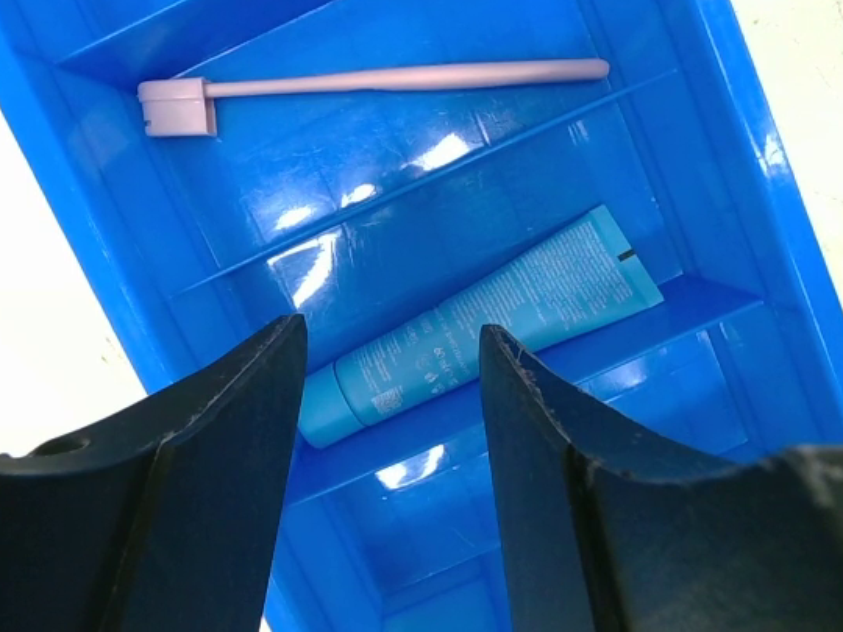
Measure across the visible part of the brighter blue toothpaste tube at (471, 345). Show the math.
Real span ≈ 14.6 cm
Endpoints: (309, 441), (632, 252)
Span in the image = √((632 - 309)² + (441 - 252)²) = 374 px
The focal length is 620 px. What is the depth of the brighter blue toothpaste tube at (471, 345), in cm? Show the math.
Distance from the camera = focal length · real span / span in the image = 620 · 14.6 / 374 = 24.2 cm
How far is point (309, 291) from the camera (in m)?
0.257
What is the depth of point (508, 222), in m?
0.255
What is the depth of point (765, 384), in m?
0.227
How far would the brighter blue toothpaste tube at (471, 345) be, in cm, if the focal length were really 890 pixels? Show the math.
Distance from the camera = focal length · real span / span in the image = 890 · 14.6 / 374 = 34.7 cm
